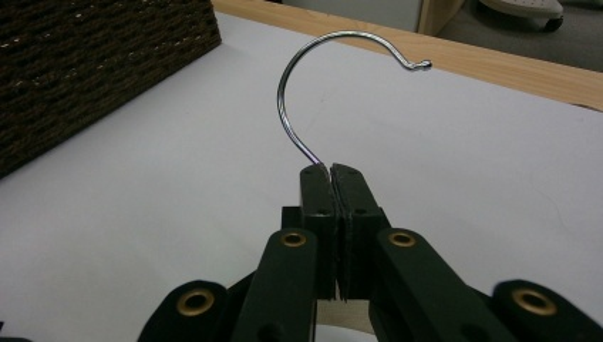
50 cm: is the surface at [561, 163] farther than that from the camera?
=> No
